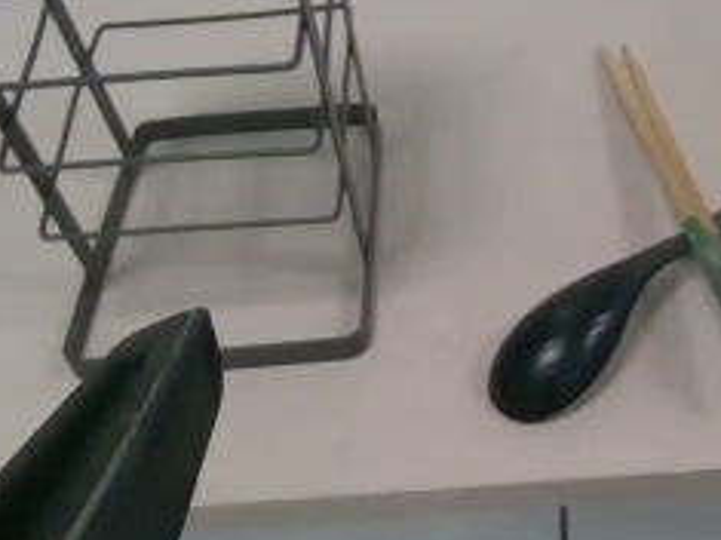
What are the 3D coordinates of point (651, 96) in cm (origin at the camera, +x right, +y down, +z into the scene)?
(13.3, -7.9, 45.2)

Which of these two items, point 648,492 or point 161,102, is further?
point 161,102

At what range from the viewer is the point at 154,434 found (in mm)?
109

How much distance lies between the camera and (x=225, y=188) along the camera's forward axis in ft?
1.48

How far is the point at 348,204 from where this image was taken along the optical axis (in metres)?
0.39

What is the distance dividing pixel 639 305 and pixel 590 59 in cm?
17.5

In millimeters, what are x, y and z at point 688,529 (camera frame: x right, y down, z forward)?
(123, 97, 357)

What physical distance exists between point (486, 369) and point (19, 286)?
193 millimetres

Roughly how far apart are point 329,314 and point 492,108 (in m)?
0.15

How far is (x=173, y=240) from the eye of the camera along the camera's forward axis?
1.404 ft

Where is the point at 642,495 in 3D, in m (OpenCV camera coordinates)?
(0.093, 0.074, 0.318)

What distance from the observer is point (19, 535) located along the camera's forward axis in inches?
3.71

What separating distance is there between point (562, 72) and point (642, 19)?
0.216ft

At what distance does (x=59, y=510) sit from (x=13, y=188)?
15.86 inches

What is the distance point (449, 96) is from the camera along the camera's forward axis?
490 mm

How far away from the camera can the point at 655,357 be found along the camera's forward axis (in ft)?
1.15

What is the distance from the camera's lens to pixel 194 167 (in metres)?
0.46

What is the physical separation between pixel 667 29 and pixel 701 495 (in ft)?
0.93

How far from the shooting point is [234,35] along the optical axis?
553 millimetres

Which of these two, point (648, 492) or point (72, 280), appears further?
point (72, 280)
